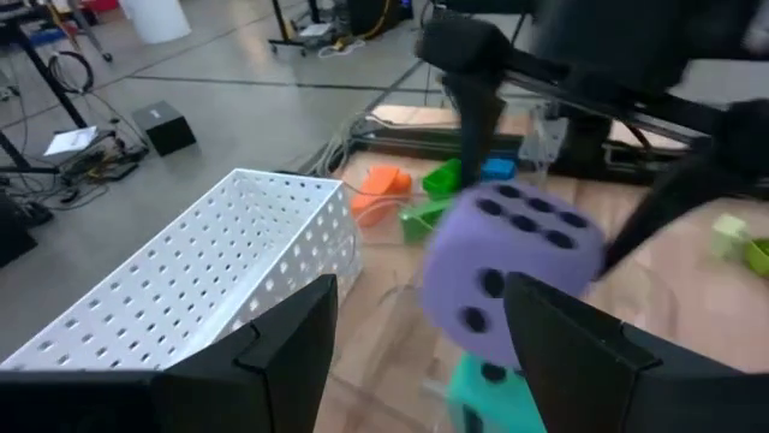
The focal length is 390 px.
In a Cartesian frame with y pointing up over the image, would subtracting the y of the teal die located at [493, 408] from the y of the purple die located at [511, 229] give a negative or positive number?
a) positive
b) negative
a) positive
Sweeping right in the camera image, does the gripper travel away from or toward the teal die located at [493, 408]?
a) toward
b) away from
a) toward
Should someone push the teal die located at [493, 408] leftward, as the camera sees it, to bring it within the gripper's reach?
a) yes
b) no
a) yes
